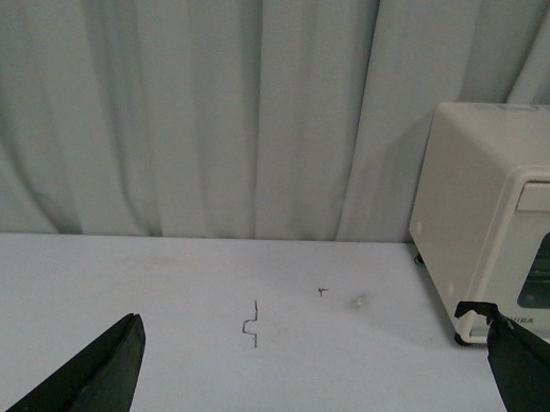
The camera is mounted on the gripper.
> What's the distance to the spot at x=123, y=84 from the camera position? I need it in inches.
19.1
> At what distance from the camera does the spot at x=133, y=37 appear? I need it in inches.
18.1
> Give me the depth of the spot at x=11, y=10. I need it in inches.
17.6
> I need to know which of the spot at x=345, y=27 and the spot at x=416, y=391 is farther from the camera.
spot at x=345, y=27
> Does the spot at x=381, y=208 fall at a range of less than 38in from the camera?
Yes
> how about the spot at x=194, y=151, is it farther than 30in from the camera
No
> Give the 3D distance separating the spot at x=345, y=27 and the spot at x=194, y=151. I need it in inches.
8.6
